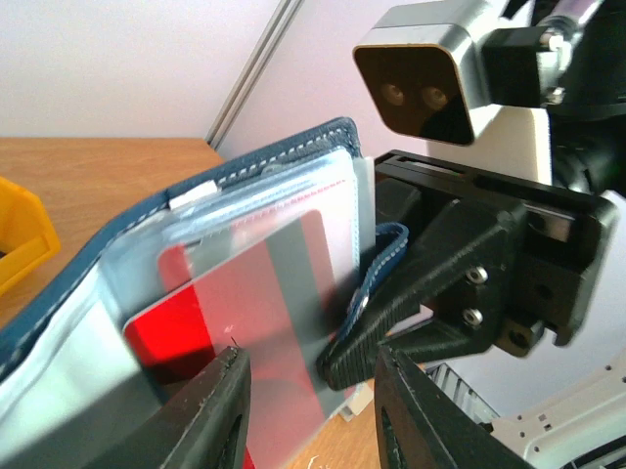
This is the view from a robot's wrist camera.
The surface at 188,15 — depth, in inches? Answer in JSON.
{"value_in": 24.7}
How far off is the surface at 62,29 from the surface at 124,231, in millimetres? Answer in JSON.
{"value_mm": 585}
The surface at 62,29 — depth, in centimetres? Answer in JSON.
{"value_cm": 50.4}
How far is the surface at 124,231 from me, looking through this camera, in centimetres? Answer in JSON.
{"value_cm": 7.5}
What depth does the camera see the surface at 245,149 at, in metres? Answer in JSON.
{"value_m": 0.894}
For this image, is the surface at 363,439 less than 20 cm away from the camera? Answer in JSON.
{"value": false}
